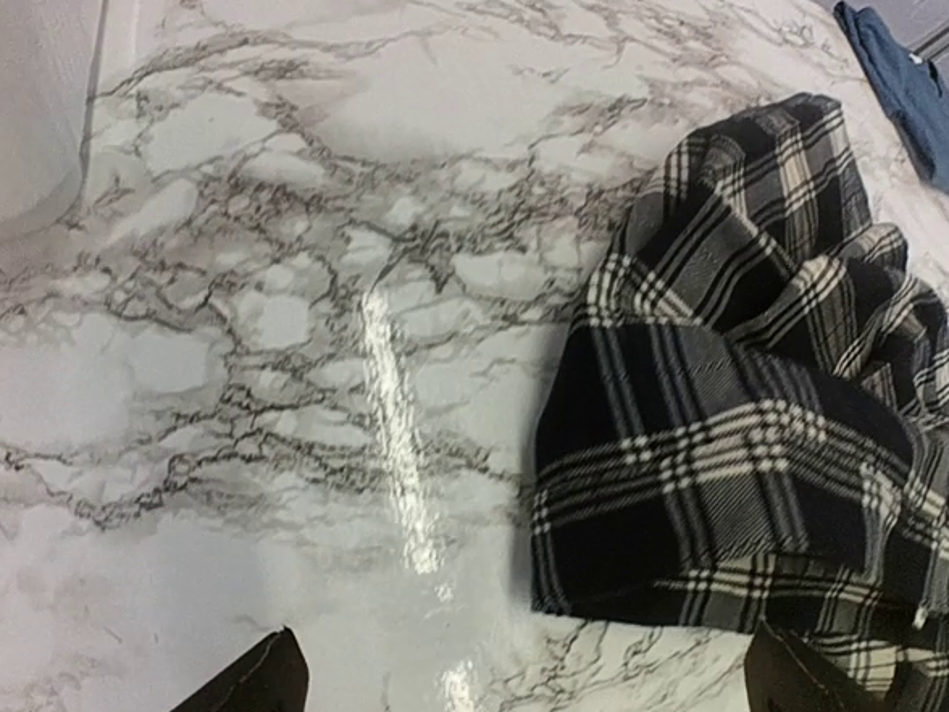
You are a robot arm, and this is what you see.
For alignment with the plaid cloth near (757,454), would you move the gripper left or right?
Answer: Right for the plaid cloth near (757,454).
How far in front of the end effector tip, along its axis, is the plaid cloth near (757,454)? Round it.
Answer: Looks like 8 cm.
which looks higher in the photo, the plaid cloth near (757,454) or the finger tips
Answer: In the photo, the plaid cloth near (757,454) appears higher than the finger tips.
